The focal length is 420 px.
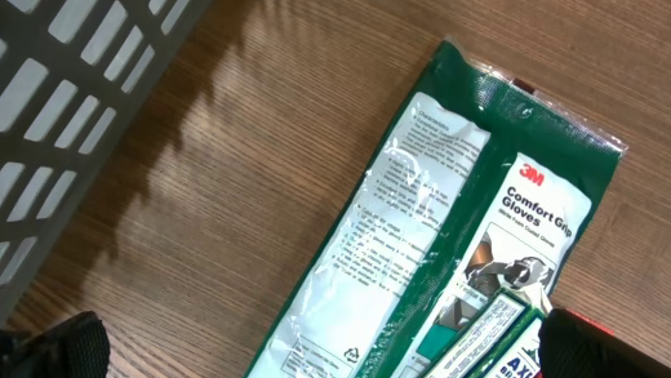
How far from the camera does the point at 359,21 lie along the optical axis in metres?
0.269

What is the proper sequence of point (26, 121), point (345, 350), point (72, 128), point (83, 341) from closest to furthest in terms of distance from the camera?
point (83, 341)
point (26, 121)
point (72, 128)
point (345, 350)

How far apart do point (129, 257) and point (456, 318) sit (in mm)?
193

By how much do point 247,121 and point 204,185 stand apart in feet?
0.154

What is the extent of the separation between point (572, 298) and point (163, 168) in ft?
0.865

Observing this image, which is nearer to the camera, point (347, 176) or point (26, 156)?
point (26, 156)

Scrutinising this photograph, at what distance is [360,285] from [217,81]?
0.152m

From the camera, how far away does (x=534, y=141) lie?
0.847 ft

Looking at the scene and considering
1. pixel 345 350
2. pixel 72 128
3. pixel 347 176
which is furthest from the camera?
pixel 347 176

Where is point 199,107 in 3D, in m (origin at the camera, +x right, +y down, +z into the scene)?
(-0.085, -0.051, 0.258)

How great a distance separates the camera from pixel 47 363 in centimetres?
7.2

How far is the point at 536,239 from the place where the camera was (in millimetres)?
246

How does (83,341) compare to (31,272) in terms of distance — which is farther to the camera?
(31,272)

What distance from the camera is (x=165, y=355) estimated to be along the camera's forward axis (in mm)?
244

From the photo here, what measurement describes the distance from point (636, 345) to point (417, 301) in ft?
0.479

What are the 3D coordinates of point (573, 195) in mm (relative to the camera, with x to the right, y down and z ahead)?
(144, 4, 255)

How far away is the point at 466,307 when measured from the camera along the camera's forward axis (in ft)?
0.766

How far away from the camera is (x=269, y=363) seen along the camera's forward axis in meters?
0.229

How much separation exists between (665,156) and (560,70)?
8.7 centimetres

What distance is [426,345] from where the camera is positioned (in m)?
0.230

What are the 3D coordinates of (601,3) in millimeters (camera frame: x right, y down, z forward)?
(177, -124, 279)

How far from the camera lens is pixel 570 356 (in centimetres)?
7.9

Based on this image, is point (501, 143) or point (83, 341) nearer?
point (83, 341)
